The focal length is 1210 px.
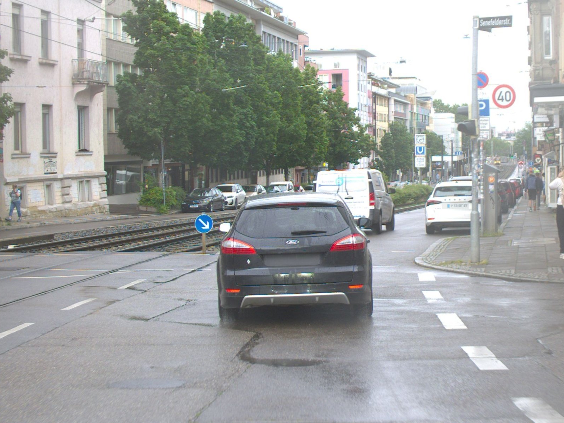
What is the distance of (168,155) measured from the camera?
70538mm

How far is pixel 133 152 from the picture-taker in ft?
255

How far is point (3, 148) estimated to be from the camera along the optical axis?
169 feet

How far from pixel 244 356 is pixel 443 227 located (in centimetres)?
2194

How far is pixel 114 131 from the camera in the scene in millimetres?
62950

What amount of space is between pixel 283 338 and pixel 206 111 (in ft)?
194

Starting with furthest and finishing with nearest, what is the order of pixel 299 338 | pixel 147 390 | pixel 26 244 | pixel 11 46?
pixel 11 46 → pixel 26 244 → pixel 299 338 → pixel 147 390

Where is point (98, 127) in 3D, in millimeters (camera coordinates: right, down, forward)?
(-9254, -4215, 61067)

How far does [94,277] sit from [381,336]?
912 cm

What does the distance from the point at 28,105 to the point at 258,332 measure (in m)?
42.0

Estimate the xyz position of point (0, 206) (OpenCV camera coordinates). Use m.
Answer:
(-11.99, -0.24, 51.68)

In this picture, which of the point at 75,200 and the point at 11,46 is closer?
the point at 11,46

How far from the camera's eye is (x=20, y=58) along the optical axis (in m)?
51.9

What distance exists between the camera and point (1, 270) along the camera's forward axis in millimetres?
21859

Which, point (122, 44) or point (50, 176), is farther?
point (122, 44)

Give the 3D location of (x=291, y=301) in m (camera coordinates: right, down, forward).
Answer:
(0.10, 0.96, 12.95)

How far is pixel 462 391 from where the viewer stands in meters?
9.20

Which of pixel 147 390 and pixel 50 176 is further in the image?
pixel 50 176

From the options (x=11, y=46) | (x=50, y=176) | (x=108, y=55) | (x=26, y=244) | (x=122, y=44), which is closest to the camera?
(x=26, y=244)

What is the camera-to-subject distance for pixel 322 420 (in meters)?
8.19

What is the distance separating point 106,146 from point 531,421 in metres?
55.1

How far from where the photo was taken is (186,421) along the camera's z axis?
8.22 metres

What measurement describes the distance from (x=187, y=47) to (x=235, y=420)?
63040 mm
